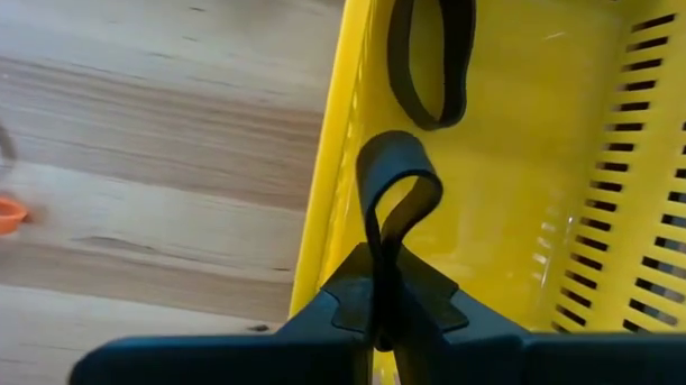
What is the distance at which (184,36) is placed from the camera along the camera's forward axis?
12.2 cm

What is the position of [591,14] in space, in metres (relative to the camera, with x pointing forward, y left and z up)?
(0.131, -0.091, 0.066)

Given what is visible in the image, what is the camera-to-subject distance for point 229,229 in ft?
0.435

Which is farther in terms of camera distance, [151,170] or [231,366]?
[151,170]

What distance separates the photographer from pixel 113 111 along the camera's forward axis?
0.124 meters

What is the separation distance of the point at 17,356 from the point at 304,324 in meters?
0.138

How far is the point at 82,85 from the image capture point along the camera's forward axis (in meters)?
0.122

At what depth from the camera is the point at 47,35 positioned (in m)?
0.119

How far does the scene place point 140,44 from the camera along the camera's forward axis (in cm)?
12.2

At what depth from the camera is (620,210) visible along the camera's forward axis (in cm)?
12.5

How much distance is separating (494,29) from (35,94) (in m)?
0.158

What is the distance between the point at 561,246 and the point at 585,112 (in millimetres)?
52

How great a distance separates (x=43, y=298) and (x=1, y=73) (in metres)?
0.077

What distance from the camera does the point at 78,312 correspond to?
0.132 m

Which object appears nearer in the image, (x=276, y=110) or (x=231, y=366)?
(x=231, y=366)

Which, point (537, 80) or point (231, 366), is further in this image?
point (537, 80)

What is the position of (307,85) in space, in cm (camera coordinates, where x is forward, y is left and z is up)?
(12.8, 1.3, 3.7)

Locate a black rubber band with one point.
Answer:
[396, 195]
